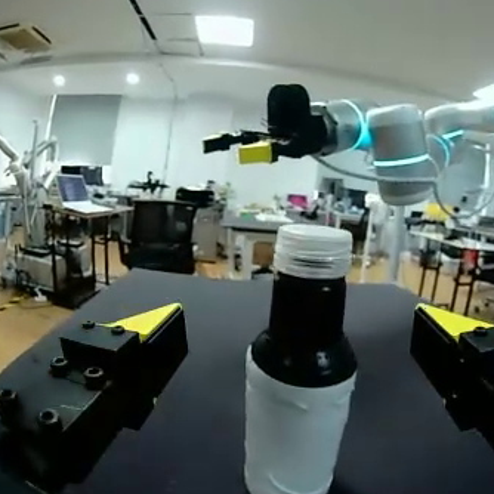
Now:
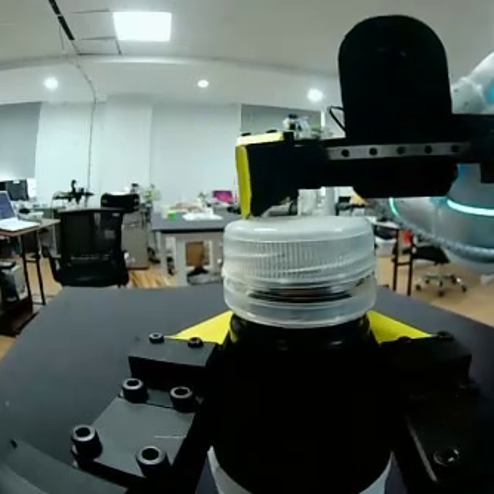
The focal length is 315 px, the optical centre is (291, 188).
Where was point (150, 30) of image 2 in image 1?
[232, 34]
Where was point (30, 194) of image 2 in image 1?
[105, 180]
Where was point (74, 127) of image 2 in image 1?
[154, 122]
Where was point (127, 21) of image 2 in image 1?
[209, 25]
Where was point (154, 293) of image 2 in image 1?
[216, 282]
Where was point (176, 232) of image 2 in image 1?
[246, 231]
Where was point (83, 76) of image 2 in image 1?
[165, 74]
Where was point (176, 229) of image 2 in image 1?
[247, 228]
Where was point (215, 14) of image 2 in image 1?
[295, 22]
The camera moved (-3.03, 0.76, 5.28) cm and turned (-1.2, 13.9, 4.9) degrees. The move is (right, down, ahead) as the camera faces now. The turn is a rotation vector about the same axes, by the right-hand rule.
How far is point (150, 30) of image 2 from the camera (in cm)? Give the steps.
Match in image 1: (232, 34)
Lens distortion: too large to triangulate
Depth by eye ~ 251.4 cm
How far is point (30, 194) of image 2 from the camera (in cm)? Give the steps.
Match in image 1: (105, 180)
Lens distortion: too large to triangulate
Depth by eye ~ 362.8 cm
